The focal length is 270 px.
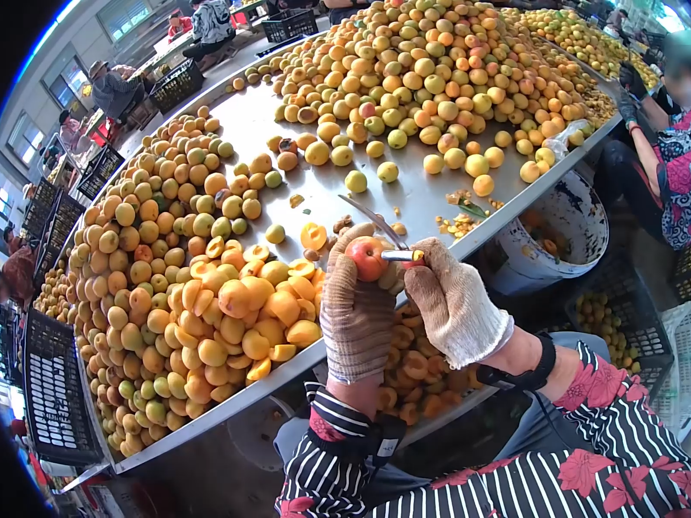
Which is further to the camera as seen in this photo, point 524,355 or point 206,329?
point 206,329

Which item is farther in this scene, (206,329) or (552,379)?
(206,329)

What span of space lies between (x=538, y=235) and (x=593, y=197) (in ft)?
0.70

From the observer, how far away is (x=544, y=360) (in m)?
0.20

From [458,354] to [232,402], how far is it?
1.152 feet

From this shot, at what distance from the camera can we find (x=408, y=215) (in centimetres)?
48.4

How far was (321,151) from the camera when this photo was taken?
0.53 m

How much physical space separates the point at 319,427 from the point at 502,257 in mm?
601

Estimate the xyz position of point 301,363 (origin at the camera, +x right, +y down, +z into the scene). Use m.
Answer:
(-0.068, 0.153, 0.368)

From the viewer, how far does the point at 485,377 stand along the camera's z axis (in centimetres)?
26.4

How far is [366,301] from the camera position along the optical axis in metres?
0.26

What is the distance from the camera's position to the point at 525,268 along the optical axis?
52.3cm

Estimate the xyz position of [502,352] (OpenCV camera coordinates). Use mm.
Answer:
(150, 92, 213)

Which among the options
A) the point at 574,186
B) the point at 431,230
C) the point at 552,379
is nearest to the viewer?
the point at 552,379

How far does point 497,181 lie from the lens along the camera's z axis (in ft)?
1.58

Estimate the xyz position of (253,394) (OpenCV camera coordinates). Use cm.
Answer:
(-14.8, 20.6, 35.5)

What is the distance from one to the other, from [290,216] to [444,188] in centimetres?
31.6

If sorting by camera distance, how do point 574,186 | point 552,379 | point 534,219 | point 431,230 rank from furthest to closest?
point 534,219 > point 574,186 > point 431,230 > point 552,379

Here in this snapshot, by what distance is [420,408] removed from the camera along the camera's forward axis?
49.1 cm

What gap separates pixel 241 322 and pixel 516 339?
1.211ft

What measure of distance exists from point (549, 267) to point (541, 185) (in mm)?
187

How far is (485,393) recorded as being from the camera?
43.6cm
